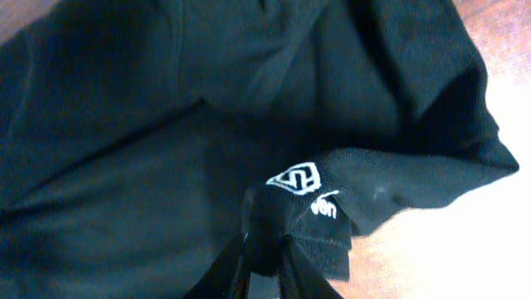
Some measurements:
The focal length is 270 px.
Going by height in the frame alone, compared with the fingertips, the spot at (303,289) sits lower.
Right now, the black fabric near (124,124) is 7 in from the gripper tips.
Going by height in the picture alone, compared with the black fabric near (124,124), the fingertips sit lower.
